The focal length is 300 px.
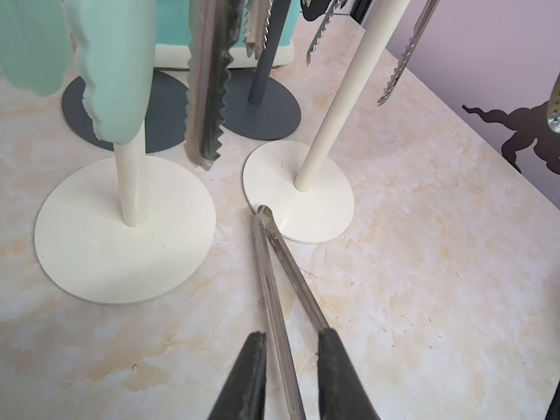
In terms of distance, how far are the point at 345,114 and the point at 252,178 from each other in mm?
127

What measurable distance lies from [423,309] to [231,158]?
0.852ft

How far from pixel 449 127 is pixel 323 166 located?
343 mm

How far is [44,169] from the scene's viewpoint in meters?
0.27

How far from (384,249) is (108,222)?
0.28 m

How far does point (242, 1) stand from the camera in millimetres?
81

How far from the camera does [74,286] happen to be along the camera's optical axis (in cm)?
22.8

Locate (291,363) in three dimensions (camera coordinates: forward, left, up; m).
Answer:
(0.246, -0.010, -0.112)

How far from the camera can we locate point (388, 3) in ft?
0.65

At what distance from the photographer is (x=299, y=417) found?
0.23 meters

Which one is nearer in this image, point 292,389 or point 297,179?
point 292,389

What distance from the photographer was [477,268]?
1.238ft

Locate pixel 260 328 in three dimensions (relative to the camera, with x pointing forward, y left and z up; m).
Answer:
(0.257, 0.016, -0.091)

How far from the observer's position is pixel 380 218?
0.37 m

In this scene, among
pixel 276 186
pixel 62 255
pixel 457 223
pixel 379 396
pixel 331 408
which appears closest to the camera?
pixel 331 408

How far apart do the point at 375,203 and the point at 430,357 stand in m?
0.17

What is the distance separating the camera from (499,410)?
287 mm

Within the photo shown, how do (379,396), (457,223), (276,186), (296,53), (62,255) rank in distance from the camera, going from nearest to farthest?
1. (62,255)
2. (379,396)
3. (276,186)
4. (457,223)
5. (296,53)

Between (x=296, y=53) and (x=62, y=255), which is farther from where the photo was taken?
(x=296, y=53)

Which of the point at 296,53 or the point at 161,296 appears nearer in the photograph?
the point at 161,296

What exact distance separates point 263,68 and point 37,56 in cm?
26.9

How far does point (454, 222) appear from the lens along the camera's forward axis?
41.2cm

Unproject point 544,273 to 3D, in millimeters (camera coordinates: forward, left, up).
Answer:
(415, -373, -83)
